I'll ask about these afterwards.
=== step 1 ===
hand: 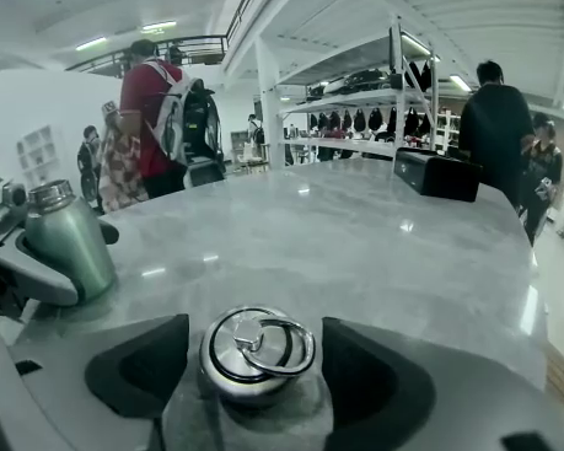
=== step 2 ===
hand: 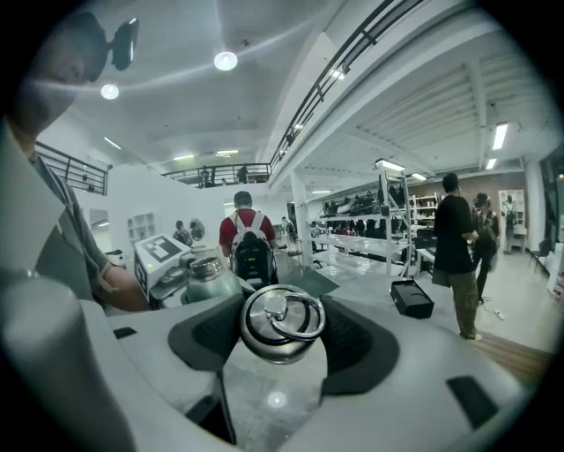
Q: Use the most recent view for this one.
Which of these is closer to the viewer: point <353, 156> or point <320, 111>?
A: point <320, 111>
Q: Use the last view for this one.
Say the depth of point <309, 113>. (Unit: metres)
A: 2.15
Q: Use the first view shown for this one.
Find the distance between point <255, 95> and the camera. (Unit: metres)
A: 5.24
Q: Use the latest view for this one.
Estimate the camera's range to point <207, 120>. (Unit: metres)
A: 3.93
